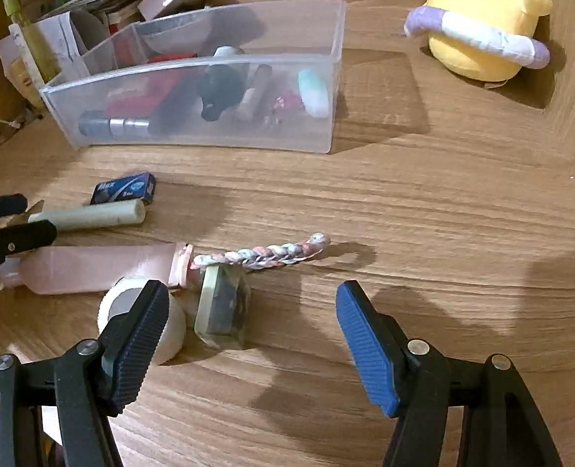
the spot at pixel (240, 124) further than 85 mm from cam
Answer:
yes
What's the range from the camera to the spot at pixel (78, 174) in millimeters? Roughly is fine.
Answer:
The range from the camera to the spot at pixel (78, 174) is 223 mm.
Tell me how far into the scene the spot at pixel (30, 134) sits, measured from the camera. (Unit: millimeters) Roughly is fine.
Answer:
The estimated depth of the spot at pixel (30, 134) from the camera is 295 mm.
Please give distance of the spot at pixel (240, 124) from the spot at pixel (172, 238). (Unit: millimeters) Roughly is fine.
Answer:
Measured point to point, the spot at pixel (240, 124) and the spot at pixel (172, 238) are 88 mm apart.
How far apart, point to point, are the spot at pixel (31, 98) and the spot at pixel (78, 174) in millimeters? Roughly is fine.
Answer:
The real-world distance between the spot at pixel (31, 98) and the spot at pixel (78, 174) is approximately 272 mm.
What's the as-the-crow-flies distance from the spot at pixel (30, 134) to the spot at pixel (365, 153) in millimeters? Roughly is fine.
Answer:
The actual distance between the spot at pixel (30, 134) and the spot at pixel (365, 153) is close to 426 mm.
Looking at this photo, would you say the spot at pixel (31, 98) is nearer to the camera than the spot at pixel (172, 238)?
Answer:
no
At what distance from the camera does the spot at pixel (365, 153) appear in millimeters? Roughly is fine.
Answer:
From the lens, the spot at pixel (365, 153) is about 202 mm away.
